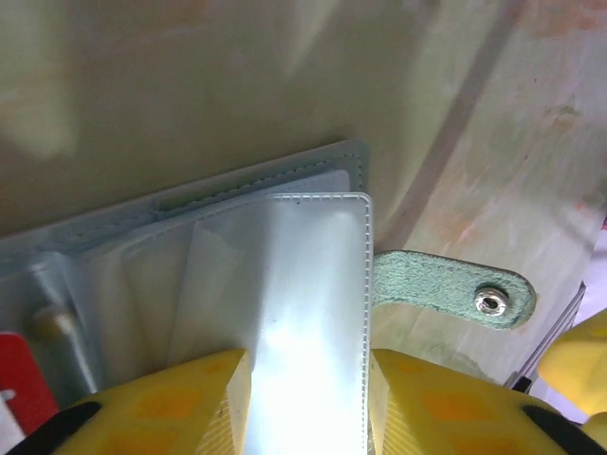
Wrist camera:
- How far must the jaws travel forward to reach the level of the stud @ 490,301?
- approx. 0.021 m
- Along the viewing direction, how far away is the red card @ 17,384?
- approx. 0.058 m
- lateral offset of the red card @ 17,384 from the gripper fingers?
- 0.046 m to the left
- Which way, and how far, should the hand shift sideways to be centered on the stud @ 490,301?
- 0.056 m to the right
